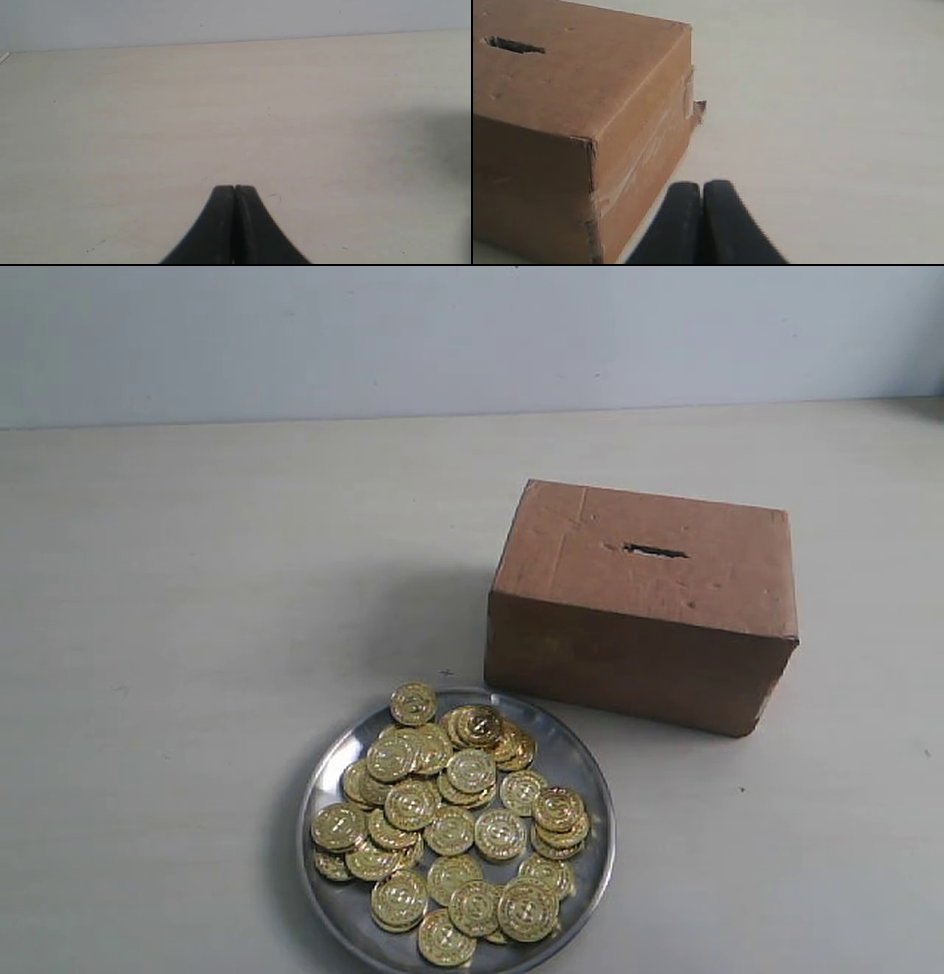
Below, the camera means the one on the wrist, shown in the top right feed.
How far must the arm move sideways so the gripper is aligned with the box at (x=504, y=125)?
left by 9.6 centimeters
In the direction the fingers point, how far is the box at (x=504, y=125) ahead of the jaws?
15.5 centimeters
